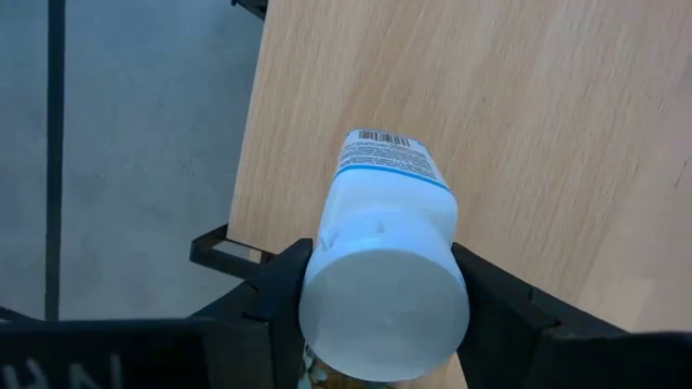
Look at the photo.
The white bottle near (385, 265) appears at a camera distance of 73 mm.
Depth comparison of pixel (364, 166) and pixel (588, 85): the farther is pixel (588, 85).
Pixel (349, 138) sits 126 mm from the camera.
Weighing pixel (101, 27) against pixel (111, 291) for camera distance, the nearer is pixel (101, 27).
